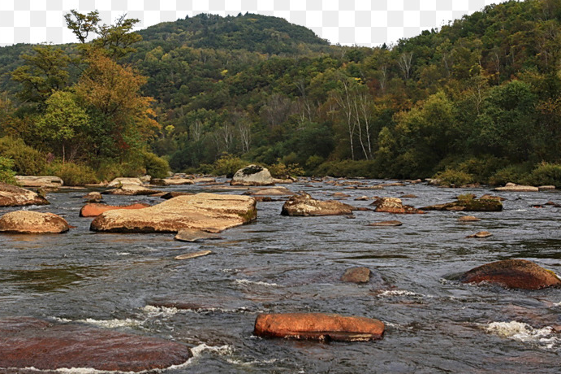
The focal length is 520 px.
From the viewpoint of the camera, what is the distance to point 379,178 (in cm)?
6119

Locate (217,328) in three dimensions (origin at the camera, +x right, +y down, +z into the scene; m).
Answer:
(-0.73, 1.62, 5.91)

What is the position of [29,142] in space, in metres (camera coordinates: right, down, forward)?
(-22.51, -3.97, 45.33)

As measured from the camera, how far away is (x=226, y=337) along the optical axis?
220 inches

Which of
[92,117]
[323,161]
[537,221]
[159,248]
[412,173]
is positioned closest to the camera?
[159,248]

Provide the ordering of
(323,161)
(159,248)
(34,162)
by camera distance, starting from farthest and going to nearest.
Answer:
(323,161), (34,162), (159,248)

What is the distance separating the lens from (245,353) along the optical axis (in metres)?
5.13

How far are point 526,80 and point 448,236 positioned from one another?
142 feet

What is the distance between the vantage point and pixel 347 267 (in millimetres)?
9593

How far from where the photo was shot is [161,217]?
14.3 metres

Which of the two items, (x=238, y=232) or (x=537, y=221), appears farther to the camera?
(x=537, y=221)

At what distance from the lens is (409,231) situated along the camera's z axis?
14.7 meters

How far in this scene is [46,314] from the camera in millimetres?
6304

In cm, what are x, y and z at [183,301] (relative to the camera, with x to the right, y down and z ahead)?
(-134, 156, 703)

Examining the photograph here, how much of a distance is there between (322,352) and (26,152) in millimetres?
37890

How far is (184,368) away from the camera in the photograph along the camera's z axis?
470 cm

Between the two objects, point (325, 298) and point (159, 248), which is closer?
point (325, 298)

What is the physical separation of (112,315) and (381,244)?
7527 mm

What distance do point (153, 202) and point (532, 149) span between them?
105ft

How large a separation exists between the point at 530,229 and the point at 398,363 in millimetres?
11719

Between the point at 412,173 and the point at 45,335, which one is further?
the point at 412,173

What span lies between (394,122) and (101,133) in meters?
38.9

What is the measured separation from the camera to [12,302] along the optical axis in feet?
22.4
